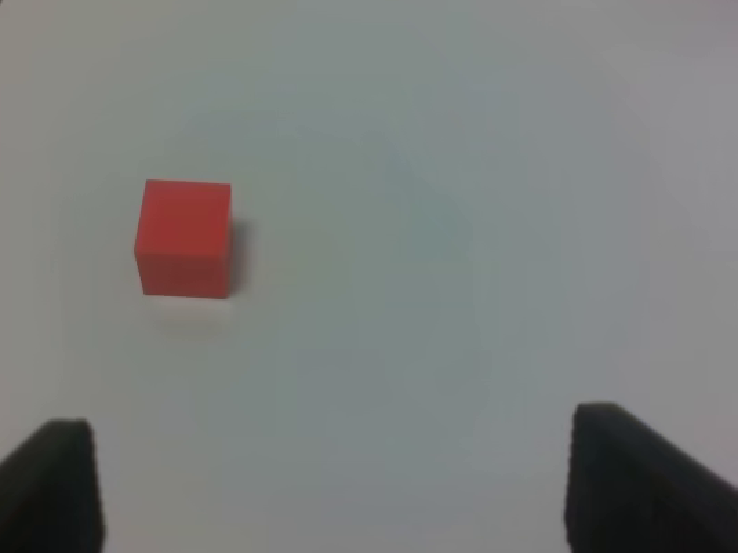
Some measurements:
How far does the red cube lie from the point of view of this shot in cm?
37.6

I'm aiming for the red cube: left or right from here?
left

